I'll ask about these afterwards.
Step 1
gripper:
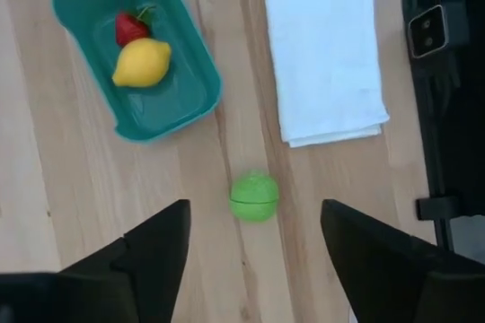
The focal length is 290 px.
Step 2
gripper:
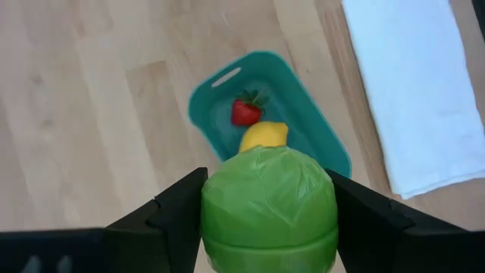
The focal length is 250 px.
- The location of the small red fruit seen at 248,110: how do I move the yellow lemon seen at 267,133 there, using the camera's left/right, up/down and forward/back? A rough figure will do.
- left: 1 inch / up: 1 inch / forward: 0 inches
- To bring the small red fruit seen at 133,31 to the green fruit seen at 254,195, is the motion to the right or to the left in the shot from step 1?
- right
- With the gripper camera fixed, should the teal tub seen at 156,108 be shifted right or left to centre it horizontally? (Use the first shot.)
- right
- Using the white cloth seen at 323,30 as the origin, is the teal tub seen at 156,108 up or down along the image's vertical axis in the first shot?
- down
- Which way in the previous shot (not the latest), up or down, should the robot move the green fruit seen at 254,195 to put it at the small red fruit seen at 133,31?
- up
